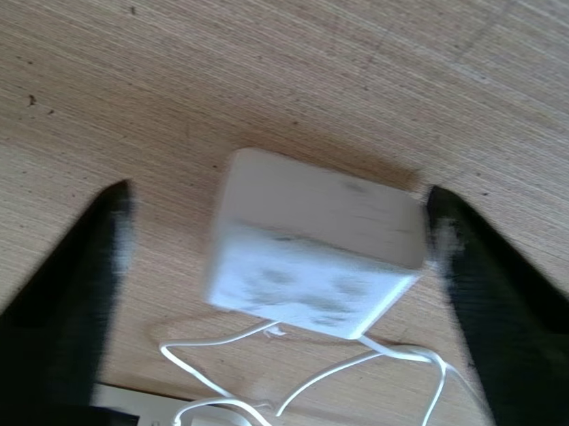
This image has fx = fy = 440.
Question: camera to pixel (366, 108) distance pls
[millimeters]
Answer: 110mm

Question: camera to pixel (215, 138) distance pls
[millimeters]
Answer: 119mm

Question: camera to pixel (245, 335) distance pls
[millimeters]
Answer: 199mm

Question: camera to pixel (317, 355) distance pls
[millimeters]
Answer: 205mm

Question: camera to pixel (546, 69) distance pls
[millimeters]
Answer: 100mm

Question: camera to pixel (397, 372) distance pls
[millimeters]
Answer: 210mm

